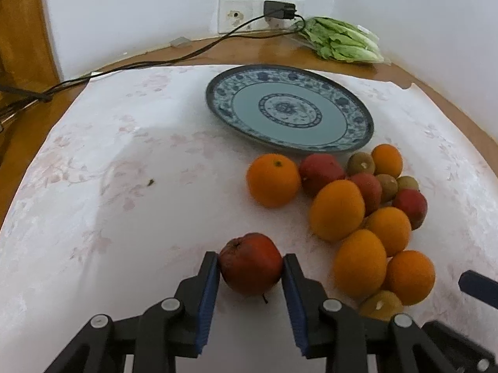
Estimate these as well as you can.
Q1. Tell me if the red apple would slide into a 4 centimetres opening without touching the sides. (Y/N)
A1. Y

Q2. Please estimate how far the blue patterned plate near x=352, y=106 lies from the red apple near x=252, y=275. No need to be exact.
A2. 23 centimetres

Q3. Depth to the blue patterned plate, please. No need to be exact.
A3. 25 centimetres

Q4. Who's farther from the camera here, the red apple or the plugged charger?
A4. the plugged charger

